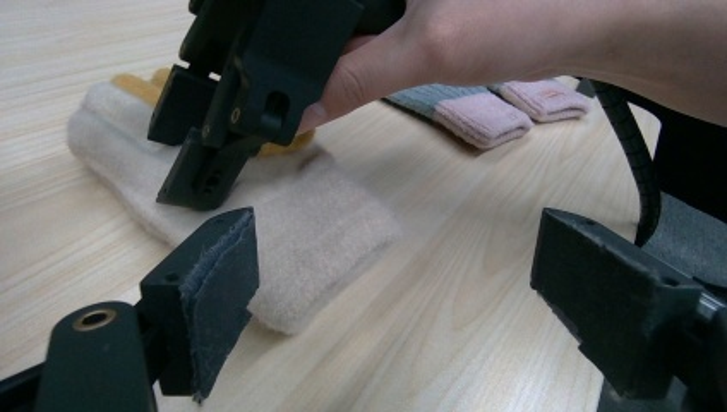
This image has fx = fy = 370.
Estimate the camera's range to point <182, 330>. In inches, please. approx. 2.6 inches
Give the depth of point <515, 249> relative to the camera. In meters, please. approx. 0.222 meters
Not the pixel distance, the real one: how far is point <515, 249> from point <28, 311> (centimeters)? approx. 23.7 centimeters
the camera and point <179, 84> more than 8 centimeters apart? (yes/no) yes
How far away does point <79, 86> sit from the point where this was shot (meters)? approx. 0.252 meters
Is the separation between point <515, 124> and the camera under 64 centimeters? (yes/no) yes
